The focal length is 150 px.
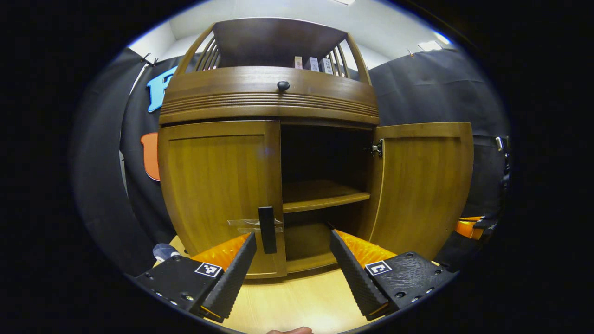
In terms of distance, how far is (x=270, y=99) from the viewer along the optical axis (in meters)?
0.256

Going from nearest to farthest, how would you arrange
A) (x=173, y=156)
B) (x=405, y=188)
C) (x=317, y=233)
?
(x=173, y=156)
(x=405, y=188)
(x=317, y=233)

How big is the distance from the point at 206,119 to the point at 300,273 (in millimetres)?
579

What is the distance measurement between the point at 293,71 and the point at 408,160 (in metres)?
0.332

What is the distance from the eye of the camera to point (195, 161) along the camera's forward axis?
8.95 inches

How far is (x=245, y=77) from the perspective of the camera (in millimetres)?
233

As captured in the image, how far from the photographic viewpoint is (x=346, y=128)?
32.5 cm

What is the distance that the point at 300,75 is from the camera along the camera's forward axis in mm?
268

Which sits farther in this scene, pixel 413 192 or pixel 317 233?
pixel 317 233

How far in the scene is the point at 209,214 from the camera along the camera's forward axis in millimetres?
250

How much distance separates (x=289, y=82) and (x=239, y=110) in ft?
0.408

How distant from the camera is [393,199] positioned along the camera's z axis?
29.0 centimetres

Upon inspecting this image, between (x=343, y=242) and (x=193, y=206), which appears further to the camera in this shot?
(x=193, y=206)

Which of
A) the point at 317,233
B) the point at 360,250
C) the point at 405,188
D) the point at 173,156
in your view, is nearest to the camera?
the point at 360,250

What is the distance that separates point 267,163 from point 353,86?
31.1 centimetres

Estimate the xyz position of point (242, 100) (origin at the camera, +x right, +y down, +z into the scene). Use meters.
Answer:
(-0.101, -0.143, 0.240)

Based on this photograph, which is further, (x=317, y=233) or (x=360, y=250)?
(x=317, y=233)

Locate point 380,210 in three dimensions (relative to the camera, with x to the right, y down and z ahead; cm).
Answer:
(21.8, 12.5, 32.8)

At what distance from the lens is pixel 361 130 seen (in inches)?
13.79

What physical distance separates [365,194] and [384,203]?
6.3 centimetres

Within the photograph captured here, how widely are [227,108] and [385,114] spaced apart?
40.10 inches

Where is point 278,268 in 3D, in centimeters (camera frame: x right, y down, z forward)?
(-5.1, 32.1, 32.4)

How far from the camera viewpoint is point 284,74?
256mm
